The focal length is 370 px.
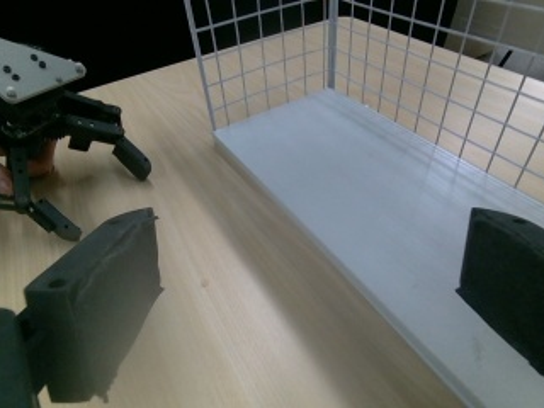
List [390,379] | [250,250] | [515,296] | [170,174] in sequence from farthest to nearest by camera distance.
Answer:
[170,174]
[250,250]
[390,379]
[515,296]

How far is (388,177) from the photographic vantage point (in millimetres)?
307

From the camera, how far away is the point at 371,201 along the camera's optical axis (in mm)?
287

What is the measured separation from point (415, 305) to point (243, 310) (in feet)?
0.355

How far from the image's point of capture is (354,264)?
0.245m

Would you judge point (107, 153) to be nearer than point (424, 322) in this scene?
No

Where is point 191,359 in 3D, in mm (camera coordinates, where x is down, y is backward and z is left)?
(94, -224, 49)

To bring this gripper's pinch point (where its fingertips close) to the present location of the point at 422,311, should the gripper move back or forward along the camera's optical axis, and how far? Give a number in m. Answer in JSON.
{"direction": "forward", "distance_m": 0.103}

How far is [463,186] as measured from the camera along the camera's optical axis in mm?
290

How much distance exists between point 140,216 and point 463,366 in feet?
0.610

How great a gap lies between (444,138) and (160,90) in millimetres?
368

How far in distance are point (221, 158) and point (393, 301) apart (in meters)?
0.224

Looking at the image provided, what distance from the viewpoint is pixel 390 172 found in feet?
1.023

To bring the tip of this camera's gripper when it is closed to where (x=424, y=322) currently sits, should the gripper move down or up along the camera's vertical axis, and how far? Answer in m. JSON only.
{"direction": "down", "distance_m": 0.062}

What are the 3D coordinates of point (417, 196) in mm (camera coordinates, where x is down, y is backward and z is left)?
(-6, -287, -113)

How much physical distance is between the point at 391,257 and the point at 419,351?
6.1 centimetres

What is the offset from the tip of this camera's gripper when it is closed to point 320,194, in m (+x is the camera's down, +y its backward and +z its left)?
(-0.014, -0.186, -0.029)

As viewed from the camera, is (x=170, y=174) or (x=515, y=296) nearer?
(x=515, y=296)

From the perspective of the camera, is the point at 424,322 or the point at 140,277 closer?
the point at 140,277

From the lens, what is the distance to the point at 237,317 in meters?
0.242

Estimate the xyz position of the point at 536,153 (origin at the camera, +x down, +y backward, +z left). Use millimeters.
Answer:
(-46, -333, -242)

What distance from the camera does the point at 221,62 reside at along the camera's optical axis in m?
0.565

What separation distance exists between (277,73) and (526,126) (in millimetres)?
307

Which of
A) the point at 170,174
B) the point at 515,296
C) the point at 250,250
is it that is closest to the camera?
the point at 515,296

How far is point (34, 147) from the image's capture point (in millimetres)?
306

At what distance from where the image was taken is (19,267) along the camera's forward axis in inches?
11.43

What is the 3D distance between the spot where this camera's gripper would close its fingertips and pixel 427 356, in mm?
141
